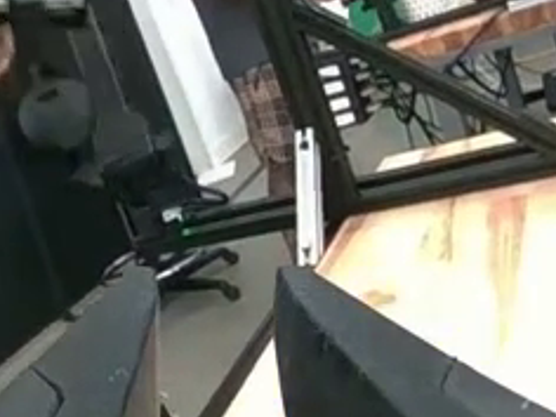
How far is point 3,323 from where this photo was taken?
2995 millimetres

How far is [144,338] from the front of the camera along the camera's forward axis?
0.268 feet

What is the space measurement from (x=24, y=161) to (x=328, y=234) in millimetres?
2648

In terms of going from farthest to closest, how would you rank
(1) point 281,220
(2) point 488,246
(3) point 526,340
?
(1) point 281,220
(2) point 488,246
(3) point 526,340

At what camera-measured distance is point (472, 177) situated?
81.8cm

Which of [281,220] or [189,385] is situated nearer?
[281,220]

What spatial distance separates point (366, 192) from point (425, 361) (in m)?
0.807

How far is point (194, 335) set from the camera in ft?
9.276

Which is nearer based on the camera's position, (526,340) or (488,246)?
(526,340)

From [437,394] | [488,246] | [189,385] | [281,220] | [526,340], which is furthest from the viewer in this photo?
[189,385]

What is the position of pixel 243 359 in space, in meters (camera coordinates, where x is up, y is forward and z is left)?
(-0.123, 0.635, 0.030)

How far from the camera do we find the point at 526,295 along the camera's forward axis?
0.588m

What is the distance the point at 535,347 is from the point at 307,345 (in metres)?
0.465

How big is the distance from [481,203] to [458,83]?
0.122 metres

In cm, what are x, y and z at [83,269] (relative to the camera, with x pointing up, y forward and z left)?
(-27.8, 340.7, 88.4)

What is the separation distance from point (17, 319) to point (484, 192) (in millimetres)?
2636

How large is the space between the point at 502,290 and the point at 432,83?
26.6cm

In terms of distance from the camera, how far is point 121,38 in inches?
145.13

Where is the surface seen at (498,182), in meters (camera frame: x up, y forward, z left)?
(0.027, 0.810, -0.215)

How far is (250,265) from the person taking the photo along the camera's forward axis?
3335mm

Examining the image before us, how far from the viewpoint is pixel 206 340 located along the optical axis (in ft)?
9.081

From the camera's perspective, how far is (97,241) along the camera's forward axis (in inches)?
135.47

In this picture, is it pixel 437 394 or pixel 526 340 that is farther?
pixel 526 340
